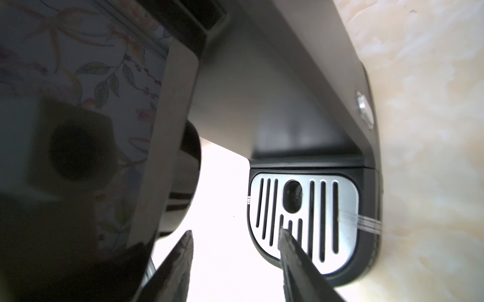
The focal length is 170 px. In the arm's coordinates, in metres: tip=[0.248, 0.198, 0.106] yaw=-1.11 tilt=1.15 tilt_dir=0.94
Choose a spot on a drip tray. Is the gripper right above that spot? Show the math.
Drip tray: at (304, 222)
Going straight down, the gripper lands at: (303, 241)
Error right in the picture ≈ 0.004 m
Error up in the picture ≈ 0.013 m
Picture right, in the arm's axes = (cos(yaw), sin(yaw)) = (cos(-1.11), sin(-1.11)) = (0.445, -0.896)
Picture up, in the arm's axes = (-sin(yaw), cos(yaw)) = (0.896, 0.445)
Move = error right × picture right + error up × picture up = 0.004 × (0.445, -0.896) + 0.013 × (0.896, 0.445) = (0.013, 0.002) m
New position = tip + move = (0.248, 0.198) + (0.013, 0.002) = (0.261, 0.200) m
Distance to move = √(0.013² + 0.002²) = 0.013 m
Lined up (within 0.02 m)? 0.013 < 0.02, so yes
